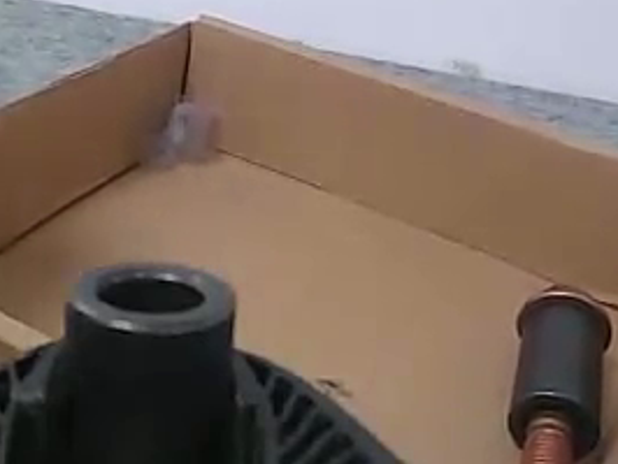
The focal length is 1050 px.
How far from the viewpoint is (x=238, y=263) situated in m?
0.268

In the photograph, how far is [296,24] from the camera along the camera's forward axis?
0.431 meters

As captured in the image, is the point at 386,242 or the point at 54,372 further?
the point at 386,242

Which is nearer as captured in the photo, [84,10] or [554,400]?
[554,400]

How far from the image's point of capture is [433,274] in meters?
0.273

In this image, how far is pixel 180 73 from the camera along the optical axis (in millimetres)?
303

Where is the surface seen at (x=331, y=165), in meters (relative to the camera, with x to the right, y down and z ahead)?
(0.006, -0.019, 0.297)

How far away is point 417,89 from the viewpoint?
27.7cm

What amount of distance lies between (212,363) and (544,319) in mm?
138

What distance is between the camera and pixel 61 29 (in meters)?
0.404

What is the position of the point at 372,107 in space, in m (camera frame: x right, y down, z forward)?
(0.017, -0.033, 0.283)

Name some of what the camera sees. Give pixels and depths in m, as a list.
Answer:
- black sleeve (145, 432): 0.113 m

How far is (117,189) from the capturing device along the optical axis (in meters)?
0.289

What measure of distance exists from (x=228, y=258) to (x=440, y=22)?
19.1cm

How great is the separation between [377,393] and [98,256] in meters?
0.078

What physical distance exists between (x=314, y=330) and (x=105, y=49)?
0.589 feet

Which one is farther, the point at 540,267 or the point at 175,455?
the point at 540,267

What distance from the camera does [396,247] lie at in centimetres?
28.2
